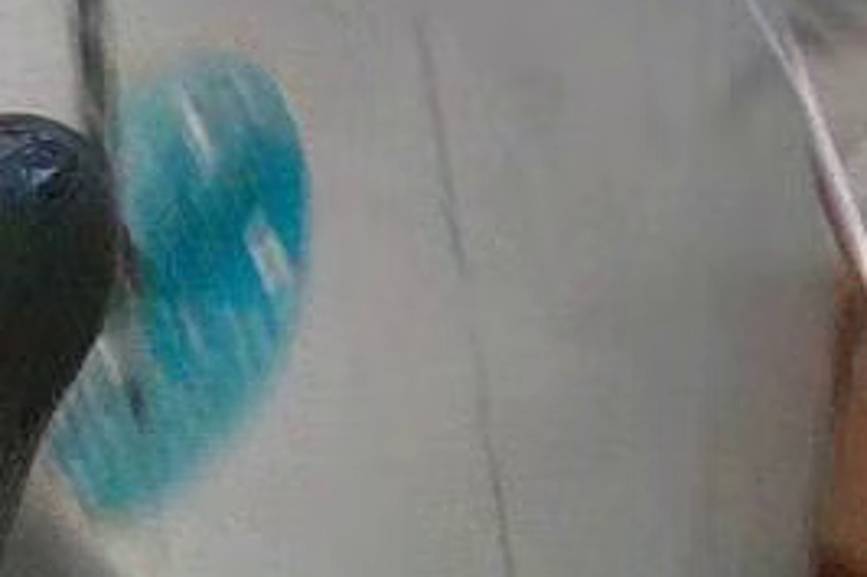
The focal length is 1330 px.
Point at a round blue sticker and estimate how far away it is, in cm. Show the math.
Pixel: (190, 265)
Opposite edges: (152, 506), (238, 58)
Apparent span = sqrt((238 - 152)**2 + (506 - 58)**2) = 456 px
Real span ~ 7.7 cm
Distance = focal length * real span / apparent span = 1330 * 7.7 / 456 = 22.5 cm
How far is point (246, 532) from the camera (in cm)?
24.3
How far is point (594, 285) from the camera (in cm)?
38.7
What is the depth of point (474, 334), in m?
0.318
